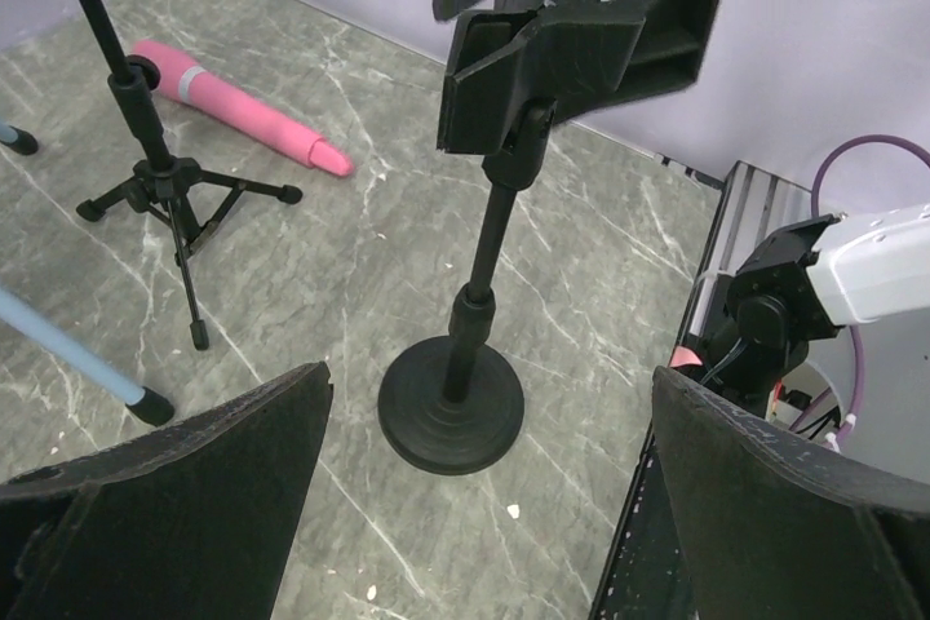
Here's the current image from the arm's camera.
the tripod at 153,190 lateral offset from the fingertips (cm; use signs: + is right) ... -24.5
the tripod at 153,190 forward distance from tips along the approach axis (cm) ... 22.5
